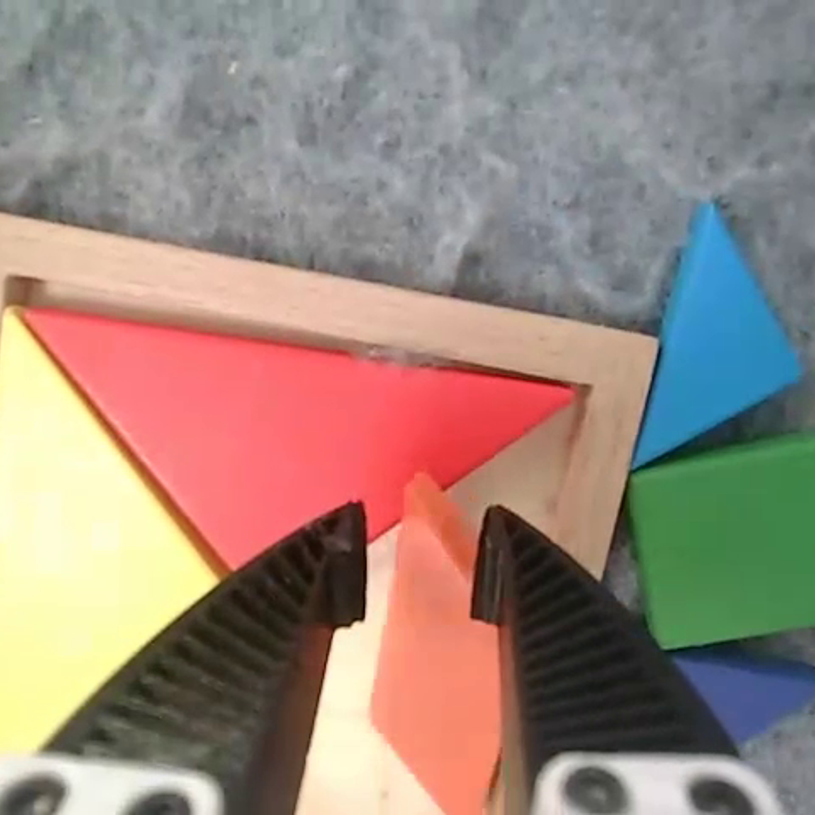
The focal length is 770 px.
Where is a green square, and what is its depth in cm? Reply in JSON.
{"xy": [737, 535], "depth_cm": 14.3}
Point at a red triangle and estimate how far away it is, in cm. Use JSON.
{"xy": [279, 416], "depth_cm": 13.7}
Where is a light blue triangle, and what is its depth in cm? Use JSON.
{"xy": [712, 340], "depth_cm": 13.7}
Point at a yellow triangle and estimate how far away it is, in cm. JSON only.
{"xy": [50, 561], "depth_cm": 14.2}
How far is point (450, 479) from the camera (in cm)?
13.9
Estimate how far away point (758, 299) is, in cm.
13.6
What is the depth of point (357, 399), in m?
0.136
